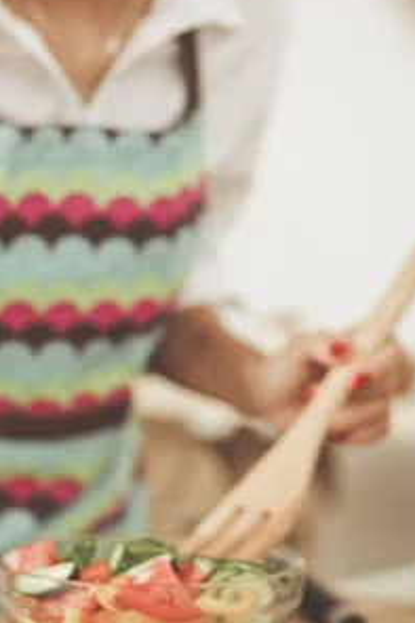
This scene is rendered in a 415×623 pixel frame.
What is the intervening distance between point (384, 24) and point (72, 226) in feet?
2.17

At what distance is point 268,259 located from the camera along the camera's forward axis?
2079mm

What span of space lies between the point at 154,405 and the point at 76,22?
1.50 metres

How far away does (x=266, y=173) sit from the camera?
6.58 feet

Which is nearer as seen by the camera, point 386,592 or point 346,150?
point 386,592

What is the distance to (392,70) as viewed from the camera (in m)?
1.62

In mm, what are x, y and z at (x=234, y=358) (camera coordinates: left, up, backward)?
(-23, -41, -1215)

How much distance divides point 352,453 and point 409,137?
789mm

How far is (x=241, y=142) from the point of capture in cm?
130

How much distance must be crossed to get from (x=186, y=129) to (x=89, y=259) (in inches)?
5.7

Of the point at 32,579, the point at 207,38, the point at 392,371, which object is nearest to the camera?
the point at 32,579

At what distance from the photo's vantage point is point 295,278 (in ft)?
6.60

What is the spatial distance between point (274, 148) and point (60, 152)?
36.0 inches

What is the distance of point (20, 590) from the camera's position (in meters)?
0.80

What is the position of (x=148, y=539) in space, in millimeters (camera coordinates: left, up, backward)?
(37, -144, -888)

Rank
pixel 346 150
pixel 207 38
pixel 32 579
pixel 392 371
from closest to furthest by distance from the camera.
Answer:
pixel 32 579 → pixel 392 371 → pixel 207 38 → pixel 346 150

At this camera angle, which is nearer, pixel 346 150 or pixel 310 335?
pixel 310 335

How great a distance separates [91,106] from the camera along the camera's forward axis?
111 cm

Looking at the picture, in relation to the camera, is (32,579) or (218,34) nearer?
(32,579)

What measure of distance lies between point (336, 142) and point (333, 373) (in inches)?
33.9

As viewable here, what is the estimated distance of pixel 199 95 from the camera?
119 centimetres

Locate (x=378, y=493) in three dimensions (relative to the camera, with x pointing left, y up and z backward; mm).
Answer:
(-269, -288, -2250)

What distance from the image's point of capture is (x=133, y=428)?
128cm
